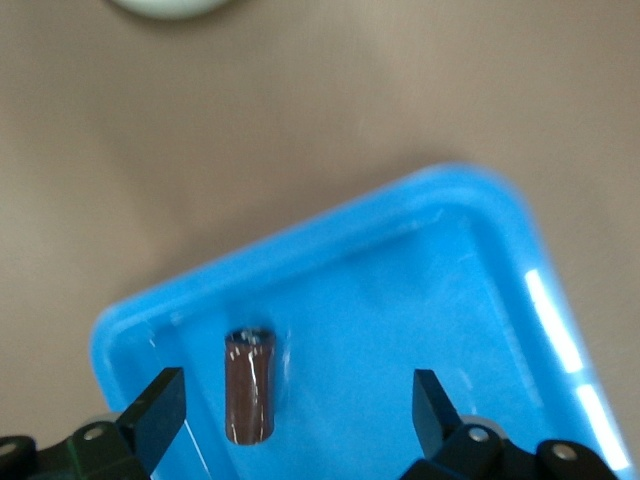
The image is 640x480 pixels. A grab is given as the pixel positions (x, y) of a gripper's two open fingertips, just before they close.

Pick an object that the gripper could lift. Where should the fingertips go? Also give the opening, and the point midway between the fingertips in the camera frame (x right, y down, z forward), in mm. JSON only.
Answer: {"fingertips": [[221, 362], [301, 382]], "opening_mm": 53, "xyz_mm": [-38, 78, 234]}

